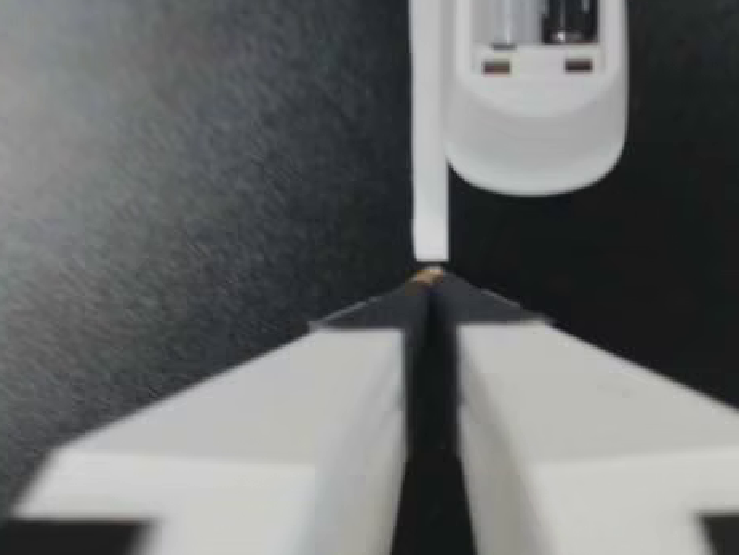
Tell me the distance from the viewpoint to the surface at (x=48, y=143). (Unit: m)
0.275
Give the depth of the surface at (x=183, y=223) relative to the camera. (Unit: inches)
10.8
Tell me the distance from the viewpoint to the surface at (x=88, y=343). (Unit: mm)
276
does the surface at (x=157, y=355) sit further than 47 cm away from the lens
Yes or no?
No.
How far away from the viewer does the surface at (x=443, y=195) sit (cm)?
27.0
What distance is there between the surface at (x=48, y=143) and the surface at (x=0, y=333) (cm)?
5.3
